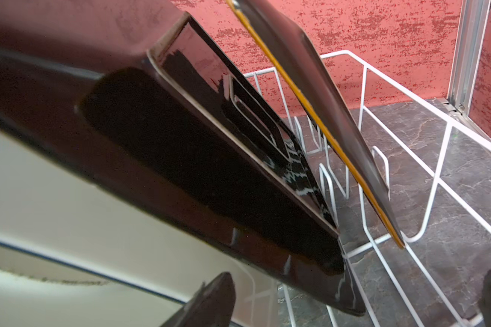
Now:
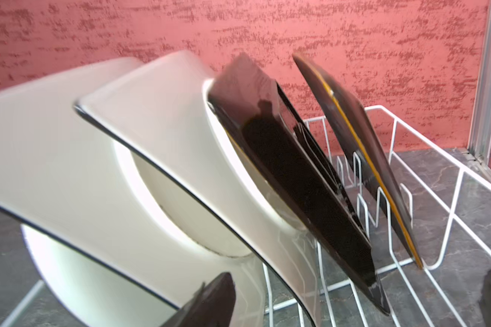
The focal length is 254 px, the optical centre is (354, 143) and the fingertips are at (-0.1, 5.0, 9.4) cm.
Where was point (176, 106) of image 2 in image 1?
out of view
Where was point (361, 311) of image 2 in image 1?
[330, 311]
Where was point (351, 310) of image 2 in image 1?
[321, 308]
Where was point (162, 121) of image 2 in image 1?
out of view
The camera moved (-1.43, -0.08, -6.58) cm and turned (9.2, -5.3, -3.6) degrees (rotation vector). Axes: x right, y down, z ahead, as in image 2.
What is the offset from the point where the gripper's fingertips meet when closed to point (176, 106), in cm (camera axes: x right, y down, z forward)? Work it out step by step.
Match in image 1: out of view, so can't triangulate
Depth ~ 15.1 cm
Right of the camera = (x - centre x) * depth / focal length = (176 - 354) * 15.1 / 254 = -10.6 cm
Down from the camera = (y - centre y) * depth / focal length = (106 - 143) * 15.1 / 254 = -2.2 cm
Offset = (right, down, depth) - fingertips = (-10.6, -2.2, 15.1) - (-0.1, 5.0, 9.4) = (-10.5, -7.2, 5.7) cm
Would closing now pinch that exact spot? no
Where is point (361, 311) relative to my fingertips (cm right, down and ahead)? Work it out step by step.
Match in image 1: (330, 311)
Lens distortion: small
With the camera's turn undone = (330, 311) rotated by (-9.2, 5.3, 3.6) degrees = (339, 374)
Shift in y = 374 - 311 = 63 px
Pixels from centre = 374 - 143 = 231 px
Depth = (focal length * move down - pixels from centre * move ahead) / shift = (254 * (-0.08) - 231 * (-6.58)) / 63 = (-20.32 - (-1519.98)) / 63 = 1499.66 / 63 = 23.8 cm
Right of the camera ~ 0.7 cm
Down from the camera ~ 14.7 cm
Offset = (right, down, depth) - fingertips = (0.7, 14.7, 23.8) - (-0.1, 5.0, 9.4) = (0.8, 9.7, 14.4) cm
Would closing now pinch that exact spot? no
